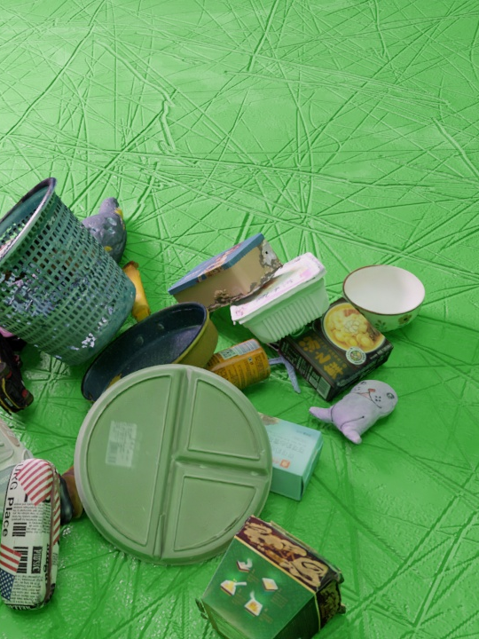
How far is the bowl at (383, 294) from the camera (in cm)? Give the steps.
Endpoints: (342, 293), (425, 293)
True size ≈ 11.9 cm
Size in pixels = 425 - 342 = 83 px
Focal length ≈ 810 px
Depth = focal length × true size / size in pixels = 810 × 11.9 / 83 = 116.1 cm
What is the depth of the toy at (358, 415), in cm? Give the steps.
Endpoints: (338, 429), (386, 383)
True size ≈ 8.6 cm
Size in pixels = √((386 - 338)² + (429 - 383)²) = 66 px
Depth = focal length × true size / size in pixels = 810 × 8.6 / 66 = 105.5 cm
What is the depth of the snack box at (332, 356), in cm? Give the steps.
Endpoints: (297, 374), (369, 321)
True size ≈ 12.2 cm
Size in pixels = √((369 - 297)² + (374 - 321)²) = 89 px
Depth = focal length × true size / size in pixels = 810 × 12.2 / 89 = 111.0 cm
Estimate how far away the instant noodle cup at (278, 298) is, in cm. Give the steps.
Endpoints: (234, 323), (317, 258)
True size ≈ 14.4 cm
Size in pixels = √((317 - 234)² + (323 - 258)²) = 105 px
Depth = focal length × true size / size in pixels = 810 × 14.4 / 105 = 111.1 cm
